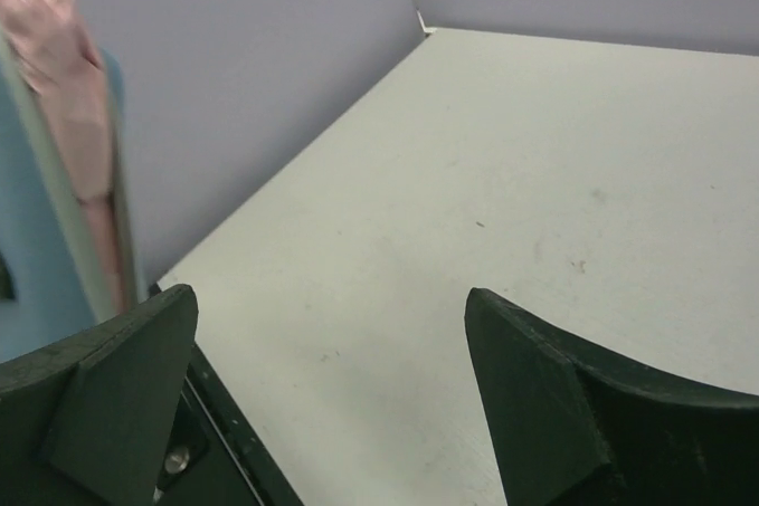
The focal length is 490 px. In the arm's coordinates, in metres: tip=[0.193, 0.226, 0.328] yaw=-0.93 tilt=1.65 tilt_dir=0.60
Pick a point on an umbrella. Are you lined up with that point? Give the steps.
Umbrella: at (68, 76)
Going straight down, the gripper lands: below the image
Error right in the image ≈ -0.054 m
Error up in the image ≈ 0.051 m
Image right, in the arm's axes = (cos(yaw), sin(yaw)) = (cos(-0.93), sin(-0.93)) = (0.598, -0.802)
Image up, in the arm's axes = (-sin(yaw), cos(yaw)) = (0.802, 0.598)
Move = error right · image right + error up · image up = -0.054 · (0.598, -0.802) + 0.051 · (0.802, 0.598) = (0.009, 0.074) m
New position = tip + move = (0.193, 0.226) + (0.009, 0.074) = (0.202, 0.300) m
Length of the move = √(0.009² + 0.074²) = 0.075 m
Lined up (within 0.02 m)? 0.075 ≥ 0.02, so no
